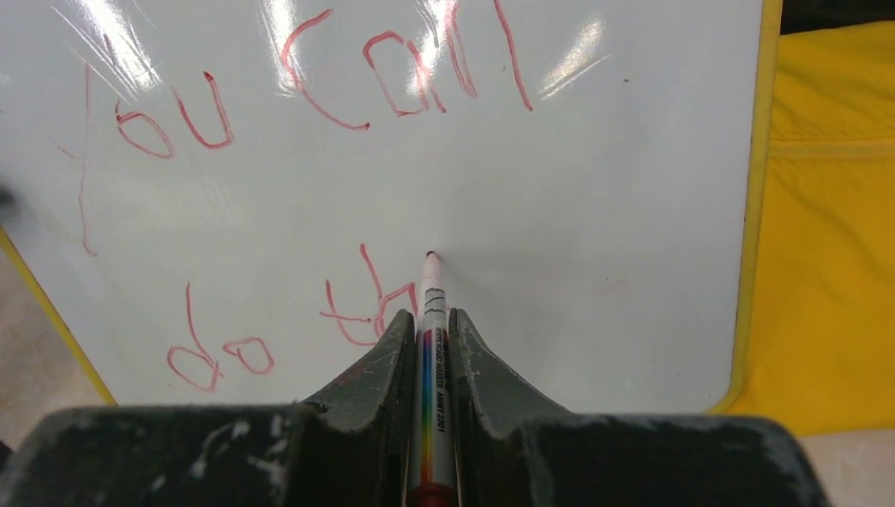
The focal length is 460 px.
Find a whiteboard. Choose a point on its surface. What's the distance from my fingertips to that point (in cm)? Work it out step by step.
Where the fingertips would meet: pixel (435, 319), depth ~ 14.9 cm
Whiteboard: pixel (255, 147), depth ~ 19.1 cm
Ahead = object depth - fingertip depth = 19.1 - 14.9 = 4.2 cm
Right of the fingertips ~ -7.7 cm
Down from the fingertips ~ -6.6 cm
Total distance = sqrt(ahead**2 + right**2 + down**2) = sqrt(4.2**2 + (-7.7)**2 + (-6.6)**2) = 11.0 cm
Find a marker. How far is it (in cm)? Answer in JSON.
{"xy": [430, 470], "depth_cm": 8.5}
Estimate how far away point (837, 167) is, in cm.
25.6
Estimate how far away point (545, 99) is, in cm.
17.1
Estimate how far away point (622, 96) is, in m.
0.167
